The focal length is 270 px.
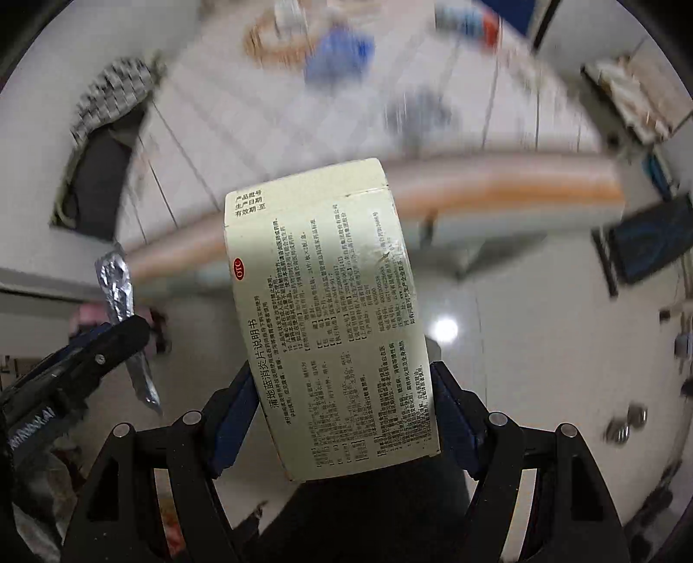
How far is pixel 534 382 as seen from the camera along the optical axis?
34.32 inches

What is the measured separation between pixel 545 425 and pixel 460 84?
1.254 m

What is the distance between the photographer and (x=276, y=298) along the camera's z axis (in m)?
0.099

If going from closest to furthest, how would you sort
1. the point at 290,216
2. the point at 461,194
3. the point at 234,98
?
the point at 290,216, the point at 461,194, the point at 234,98

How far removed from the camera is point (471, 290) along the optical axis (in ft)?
3.118

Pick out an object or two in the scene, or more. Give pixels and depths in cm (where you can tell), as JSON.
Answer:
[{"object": "pale yellow medicine box", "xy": [329, 312], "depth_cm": 9.7}, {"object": "dark mat", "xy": [650, 243]}]

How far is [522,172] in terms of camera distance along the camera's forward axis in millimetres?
186

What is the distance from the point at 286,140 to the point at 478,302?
3.019 feet

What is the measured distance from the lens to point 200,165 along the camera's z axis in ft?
0.879

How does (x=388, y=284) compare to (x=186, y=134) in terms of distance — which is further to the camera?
(x=186, y=134)

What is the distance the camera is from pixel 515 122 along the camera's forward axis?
18.8 cm

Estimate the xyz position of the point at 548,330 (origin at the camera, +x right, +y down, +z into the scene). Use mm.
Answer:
(832, 116, 875)

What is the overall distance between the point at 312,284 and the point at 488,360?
102.3cm

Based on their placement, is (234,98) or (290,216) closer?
(290,216)

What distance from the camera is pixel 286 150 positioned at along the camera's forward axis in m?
0.240

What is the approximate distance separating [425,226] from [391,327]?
14.1 cm

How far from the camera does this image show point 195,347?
42.49 inches

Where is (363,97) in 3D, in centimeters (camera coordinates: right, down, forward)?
(1.8, -22.1, 22.6)
